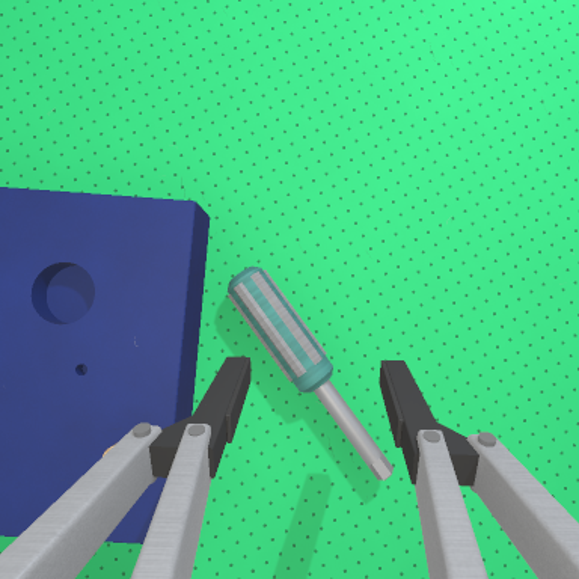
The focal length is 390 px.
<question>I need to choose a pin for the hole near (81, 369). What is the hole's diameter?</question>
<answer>about 0.005 metres</answer>
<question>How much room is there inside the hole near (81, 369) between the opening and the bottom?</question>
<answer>about 0.006 metres</answer>
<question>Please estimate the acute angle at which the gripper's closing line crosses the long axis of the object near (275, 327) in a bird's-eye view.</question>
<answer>about 52 degrees</answer>
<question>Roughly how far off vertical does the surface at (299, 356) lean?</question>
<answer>about 84 degrees</answer>
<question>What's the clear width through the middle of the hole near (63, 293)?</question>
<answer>about 0.029 metres</answer>
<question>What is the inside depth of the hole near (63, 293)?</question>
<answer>about 0.011 metres</answer>
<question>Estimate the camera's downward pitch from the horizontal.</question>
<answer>about 85 degrees</answer>
